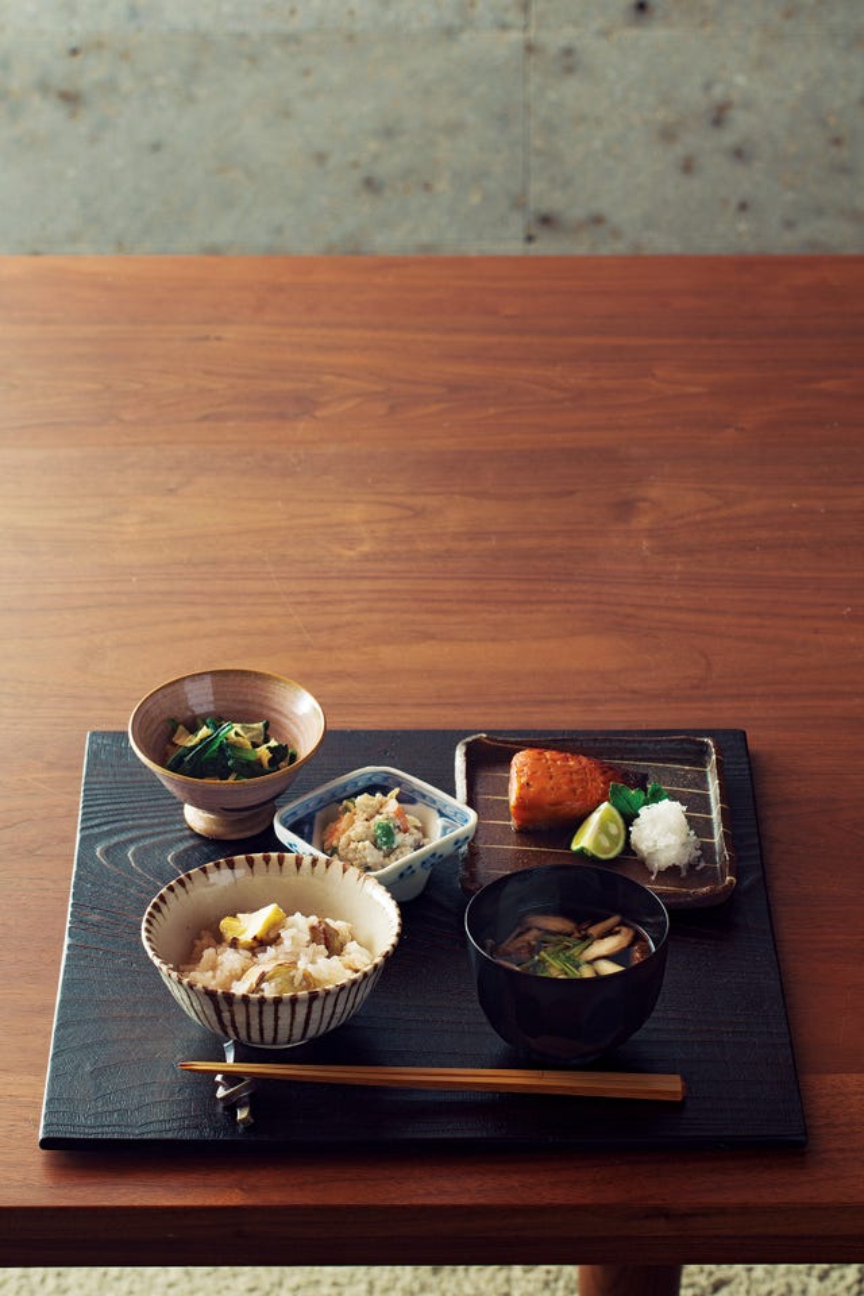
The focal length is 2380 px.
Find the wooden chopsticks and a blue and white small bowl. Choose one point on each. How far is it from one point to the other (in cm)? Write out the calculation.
Wooden chopsticks: at (459, 1079), depth ≈ 108.7 cm
Blue and white small bowl: at (413, 798), depth ≈ 121.5 cm
Difference across the image ≈ 12.2 cm
Depth difference = 121.5 - 108.7 = 12.8 cm
Straight-line distance = sqrt(difference across the image^2 + depth difference^2) = sqrt(12.2^2 + 12.8^2) = 17.7 cm
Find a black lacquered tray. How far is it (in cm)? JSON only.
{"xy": [407, 1001], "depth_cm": 113.4}
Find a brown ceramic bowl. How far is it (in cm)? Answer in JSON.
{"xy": [242, 709], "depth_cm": 125.0}
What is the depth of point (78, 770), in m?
1.29
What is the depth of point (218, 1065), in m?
1.08
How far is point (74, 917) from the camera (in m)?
1.19
